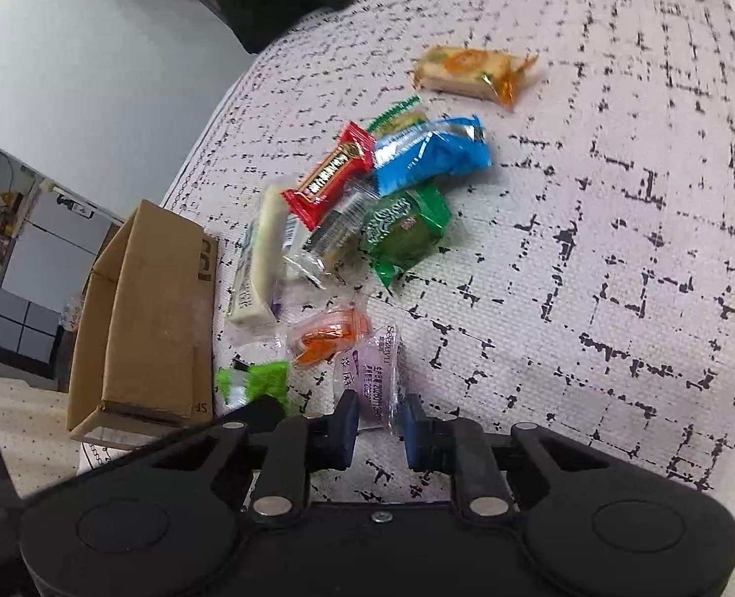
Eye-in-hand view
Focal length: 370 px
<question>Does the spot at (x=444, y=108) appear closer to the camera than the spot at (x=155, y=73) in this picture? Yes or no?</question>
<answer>Yes.</answer>
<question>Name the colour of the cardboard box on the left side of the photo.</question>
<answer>The cardboard box is brown.</answer>
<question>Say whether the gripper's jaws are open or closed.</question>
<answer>Partly open</answer>
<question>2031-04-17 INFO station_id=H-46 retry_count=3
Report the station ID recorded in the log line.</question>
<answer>H-46</answer>
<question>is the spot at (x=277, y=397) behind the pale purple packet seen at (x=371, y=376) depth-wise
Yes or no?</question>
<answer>Yes.</answer>
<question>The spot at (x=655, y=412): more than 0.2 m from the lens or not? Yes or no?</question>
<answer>No.</answer>
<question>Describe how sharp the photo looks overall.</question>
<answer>The photo is somewhat soft, with fine details and small print slightly blurred.</answer>
